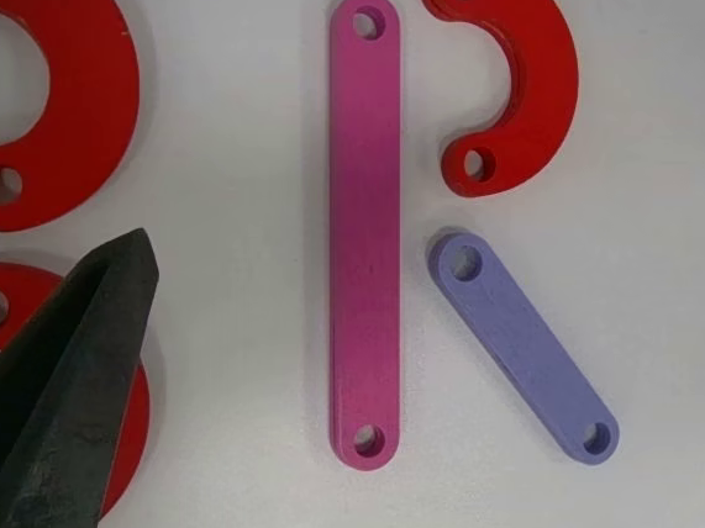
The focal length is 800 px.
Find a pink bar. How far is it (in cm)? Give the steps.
Position in the image: (363, 56)
Endpoints: (330, 230), (399, 230)
Size in the image = 399 - 330 = 69 px
Real size ≈ 1.9 cm
Depth = focal length × real size / size in the image = 800 × 1.9 / 69 = 22.0 cm
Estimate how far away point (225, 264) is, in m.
0.210
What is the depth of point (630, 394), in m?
0.259
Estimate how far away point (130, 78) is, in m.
0.191
